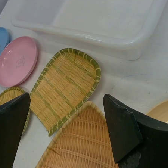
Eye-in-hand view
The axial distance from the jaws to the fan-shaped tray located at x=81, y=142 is 1.5 cm.
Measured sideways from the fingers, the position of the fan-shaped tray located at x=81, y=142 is 2.7 cm to the right.
